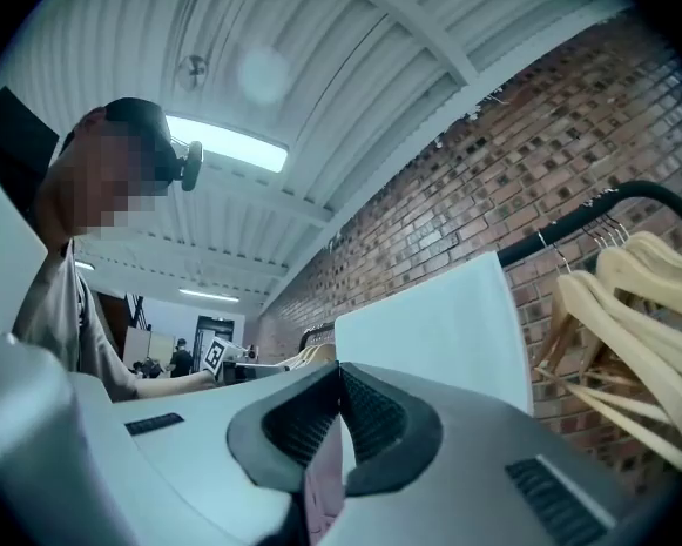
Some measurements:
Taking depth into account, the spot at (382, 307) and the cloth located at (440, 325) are 13.5 cm apart.
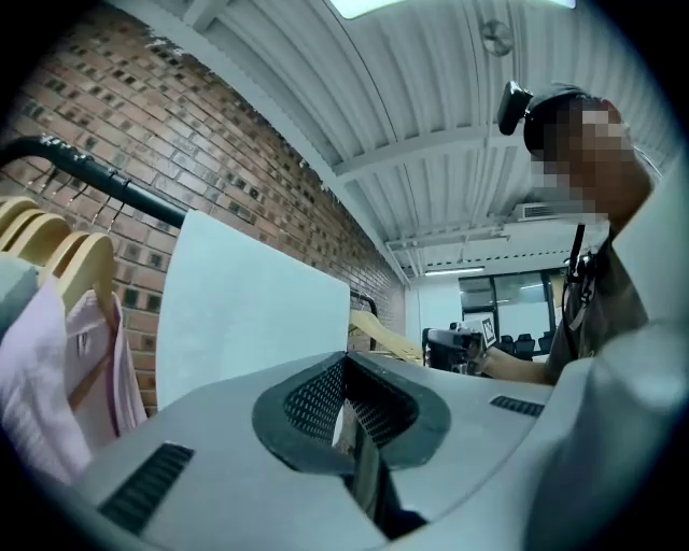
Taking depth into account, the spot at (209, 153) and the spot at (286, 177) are 44.4 cm apart.
